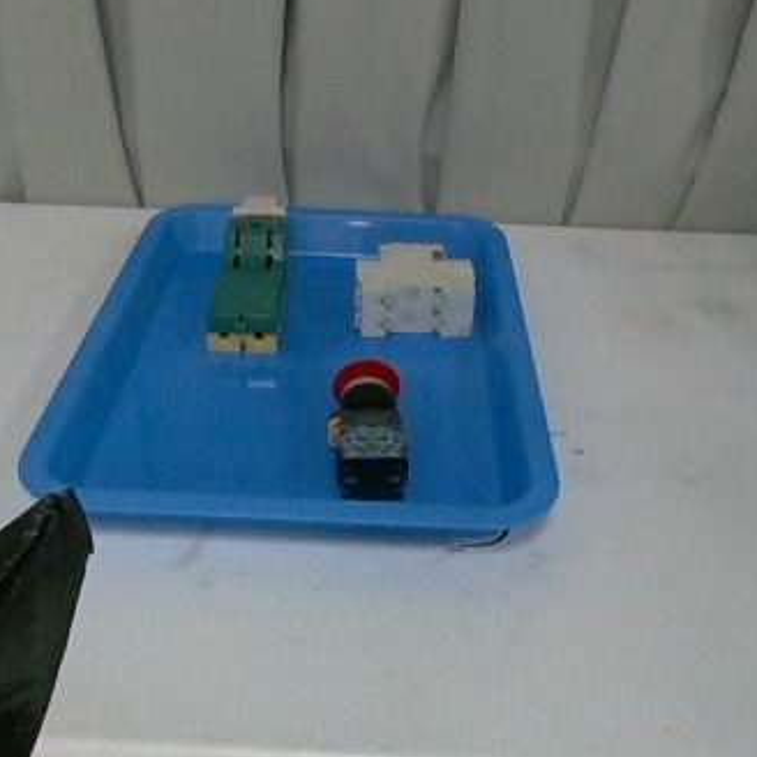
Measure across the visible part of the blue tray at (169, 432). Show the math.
True size ≈ 26.2 cm
Edge pixels: (73, 356), (537, 382)
Size in the image = √((537 − 73)² + (382 − 356)²) = 465 px
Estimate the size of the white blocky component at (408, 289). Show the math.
True size ≈ 7.5 cm
Edge pixels: (356, 289), (474, 289)
Size in the image = 474 − 356 = 118 px
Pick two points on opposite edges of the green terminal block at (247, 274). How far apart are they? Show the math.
True size ≈ 4.3 cm
Edge pixels: (220, 272), (284, 279)
Size in the image = √((284 − 220)² + (279 − 272)²) = 64 px
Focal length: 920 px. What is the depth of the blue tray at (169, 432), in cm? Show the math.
Depth = focal length × true size ÷ size in the image = 920 × 26.2 ÷ 465 = 51.8 cm
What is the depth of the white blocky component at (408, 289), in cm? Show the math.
Depth = focal length × true size ÷ size in the image = 920 × 7.5 ÷ 118 = 58.5 cm
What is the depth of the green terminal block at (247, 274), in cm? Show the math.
Depth = focal length × true size ÷ size in the image = 920 × 4.3 ÷ 64 = 61.8 cm
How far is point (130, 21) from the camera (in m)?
0.65
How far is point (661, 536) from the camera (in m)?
0.46
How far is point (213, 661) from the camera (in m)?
0.39
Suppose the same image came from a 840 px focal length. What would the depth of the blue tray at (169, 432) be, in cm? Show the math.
Depth = focal length × true size ÷ size in the image = 840 × 26.2 ÷ 465 = 47.3 cm
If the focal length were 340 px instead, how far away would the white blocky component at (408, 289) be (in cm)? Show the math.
Depth = focal length × true size ÷ size in the image = 340 × 7.5 ÷ 118 = 21.6 cm
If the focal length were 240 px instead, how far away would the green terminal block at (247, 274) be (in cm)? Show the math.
Depth = focal length × true size ÷ size in the image = 240 × 4.3 ÷ 64 = 16.1 cm
